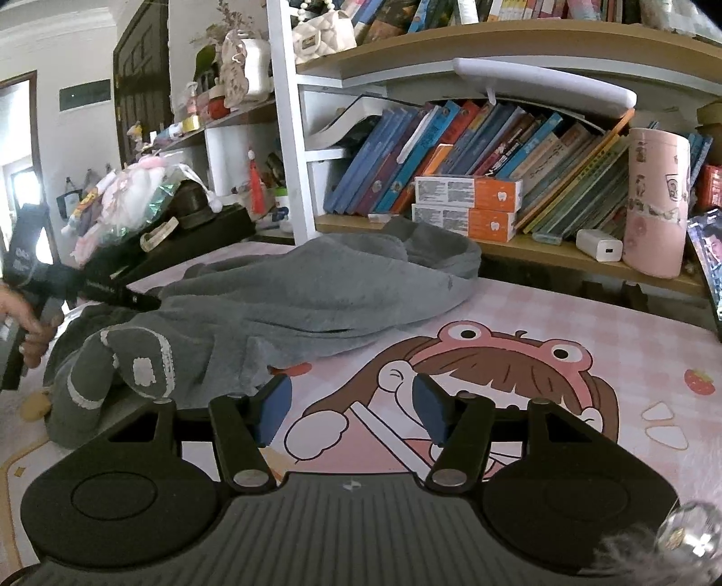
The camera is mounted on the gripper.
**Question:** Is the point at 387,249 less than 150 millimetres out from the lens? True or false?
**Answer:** false

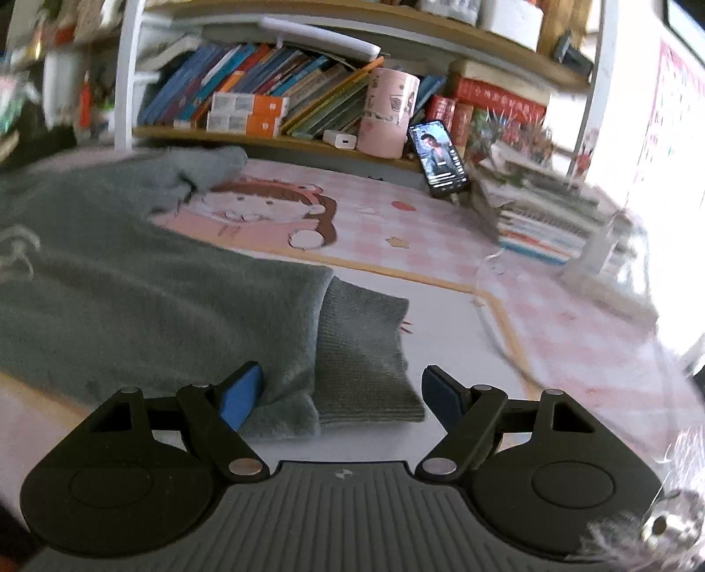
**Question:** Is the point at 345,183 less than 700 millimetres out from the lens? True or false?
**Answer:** true

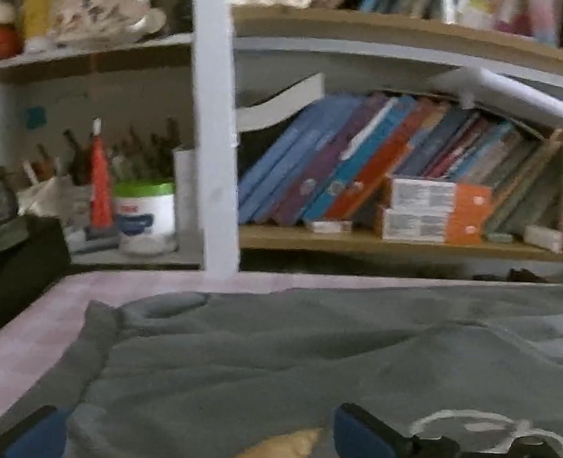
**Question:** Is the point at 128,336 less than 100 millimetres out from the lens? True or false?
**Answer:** false

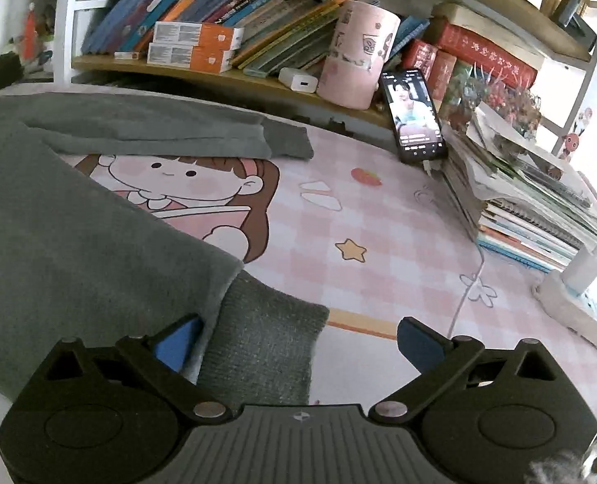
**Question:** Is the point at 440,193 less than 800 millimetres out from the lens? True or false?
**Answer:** true

